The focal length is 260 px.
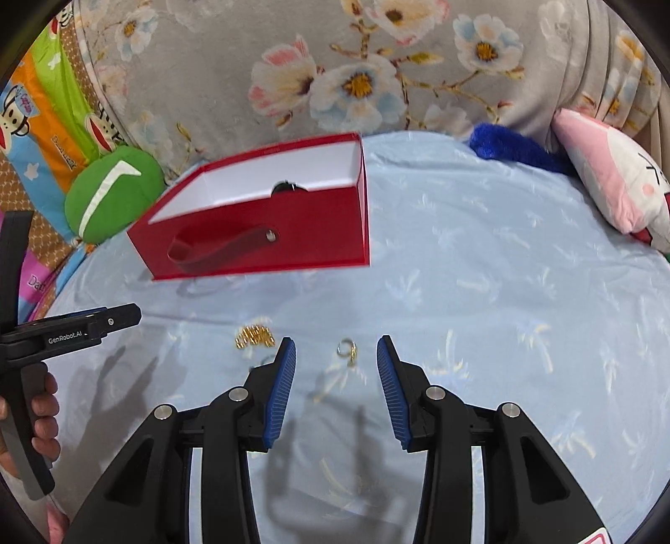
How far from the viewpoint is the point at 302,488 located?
0.424 ft

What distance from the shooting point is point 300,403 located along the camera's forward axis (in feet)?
0.58

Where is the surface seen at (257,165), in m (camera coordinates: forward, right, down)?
(0.442, -0.151, -0.221)

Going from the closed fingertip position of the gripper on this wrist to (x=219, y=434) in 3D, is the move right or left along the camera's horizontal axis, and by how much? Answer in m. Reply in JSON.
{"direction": "left", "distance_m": 0.034}

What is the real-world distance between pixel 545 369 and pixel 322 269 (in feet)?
0.81

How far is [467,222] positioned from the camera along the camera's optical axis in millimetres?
314

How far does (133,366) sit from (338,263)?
26.9 centimetres

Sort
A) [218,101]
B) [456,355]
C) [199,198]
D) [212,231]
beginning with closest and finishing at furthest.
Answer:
[456,355] → [212,231] → [199,198] → [218,101]

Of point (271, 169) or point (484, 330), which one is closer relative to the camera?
point (484, 330)

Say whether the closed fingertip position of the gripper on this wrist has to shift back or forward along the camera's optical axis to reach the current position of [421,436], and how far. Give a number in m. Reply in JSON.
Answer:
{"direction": "back", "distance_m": 0.067}

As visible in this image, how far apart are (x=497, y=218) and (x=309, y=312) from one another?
293mm

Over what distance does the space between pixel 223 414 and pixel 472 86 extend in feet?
2.21

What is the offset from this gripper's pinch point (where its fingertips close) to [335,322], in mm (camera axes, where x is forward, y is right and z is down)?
(101, -3, 0)

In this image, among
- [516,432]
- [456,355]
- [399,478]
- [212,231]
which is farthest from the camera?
[212,231]

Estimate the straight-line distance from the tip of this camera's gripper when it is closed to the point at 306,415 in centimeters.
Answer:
7.7

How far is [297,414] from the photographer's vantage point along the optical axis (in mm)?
172

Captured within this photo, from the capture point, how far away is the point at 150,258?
30.2 cm

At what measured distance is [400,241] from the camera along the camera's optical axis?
302 mm

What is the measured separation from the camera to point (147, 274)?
34.7 centimetres

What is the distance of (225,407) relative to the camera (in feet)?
0.22

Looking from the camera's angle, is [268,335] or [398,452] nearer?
[398,452]

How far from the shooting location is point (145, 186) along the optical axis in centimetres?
59.5

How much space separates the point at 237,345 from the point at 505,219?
37.7cm

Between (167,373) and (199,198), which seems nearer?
(167,373)

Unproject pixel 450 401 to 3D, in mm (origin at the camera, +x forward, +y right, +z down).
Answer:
(70, 36, 38)

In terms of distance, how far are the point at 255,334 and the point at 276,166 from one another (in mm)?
342

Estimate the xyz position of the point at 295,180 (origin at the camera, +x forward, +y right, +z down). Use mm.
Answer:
(462, -78, -191)
